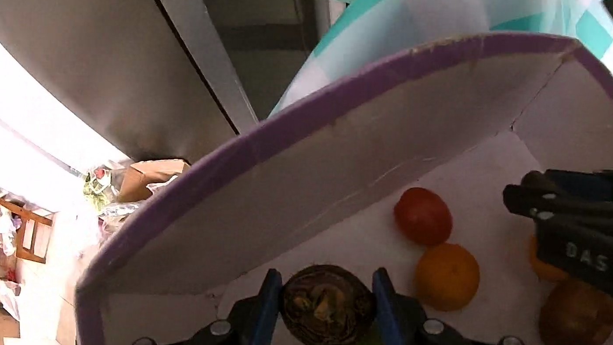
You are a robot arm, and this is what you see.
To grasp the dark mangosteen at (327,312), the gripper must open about 1.6 inches.
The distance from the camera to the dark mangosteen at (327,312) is 4.1 inches.
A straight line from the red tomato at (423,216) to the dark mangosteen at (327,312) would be 3.4 inches long.
